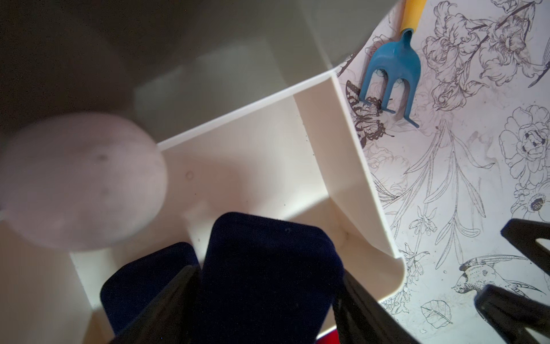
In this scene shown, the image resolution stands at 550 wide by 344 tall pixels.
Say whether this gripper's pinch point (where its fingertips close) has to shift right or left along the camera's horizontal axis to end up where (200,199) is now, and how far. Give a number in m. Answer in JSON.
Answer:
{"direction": "left", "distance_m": 0.048}

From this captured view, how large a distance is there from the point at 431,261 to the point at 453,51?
0.26 m

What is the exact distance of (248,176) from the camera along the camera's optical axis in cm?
14.6

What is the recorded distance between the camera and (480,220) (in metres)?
0.26

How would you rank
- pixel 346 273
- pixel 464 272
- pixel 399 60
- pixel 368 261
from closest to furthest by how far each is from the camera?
pixel 346 273, pixel 368 261, pixel 399 60, pixel 464 272

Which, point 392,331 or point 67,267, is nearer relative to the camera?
point 392,331

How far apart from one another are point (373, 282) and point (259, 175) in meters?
0.10

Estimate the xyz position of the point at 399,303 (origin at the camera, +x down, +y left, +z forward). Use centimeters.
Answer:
(15.9, -16.8, 24.3)

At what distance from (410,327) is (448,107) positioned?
0.27m

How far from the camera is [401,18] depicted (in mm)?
244

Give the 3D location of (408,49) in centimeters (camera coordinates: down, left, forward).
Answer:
(-13.8, -17.6, 23.7)

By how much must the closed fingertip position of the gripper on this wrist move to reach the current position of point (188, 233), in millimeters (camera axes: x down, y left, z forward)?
(-7, 56, 44)

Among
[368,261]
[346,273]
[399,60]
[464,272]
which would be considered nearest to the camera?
[346,273]

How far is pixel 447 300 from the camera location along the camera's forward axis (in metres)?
0.25

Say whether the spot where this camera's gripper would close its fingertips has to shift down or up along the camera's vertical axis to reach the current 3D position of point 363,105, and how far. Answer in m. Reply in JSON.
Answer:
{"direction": "up", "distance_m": 0.124}

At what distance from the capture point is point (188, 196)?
0.14 m

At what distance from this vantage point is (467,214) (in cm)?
25.6

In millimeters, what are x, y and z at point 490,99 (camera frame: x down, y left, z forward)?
(-88, -307, 264)

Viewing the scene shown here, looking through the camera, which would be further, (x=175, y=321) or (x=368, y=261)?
(x=368, y=261)

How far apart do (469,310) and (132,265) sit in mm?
396

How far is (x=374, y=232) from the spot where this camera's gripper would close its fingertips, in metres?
0.07

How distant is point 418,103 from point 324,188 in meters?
0.20

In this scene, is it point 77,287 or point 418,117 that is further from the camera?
point 418,117

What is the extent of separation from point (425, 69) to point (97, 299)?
401 millimetres

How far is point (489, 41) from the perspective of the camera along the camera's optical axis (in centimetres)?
26.5

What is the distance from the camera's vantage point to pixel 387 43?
0.773ft

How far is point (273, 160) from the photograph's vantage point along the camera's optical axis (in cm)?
14.9
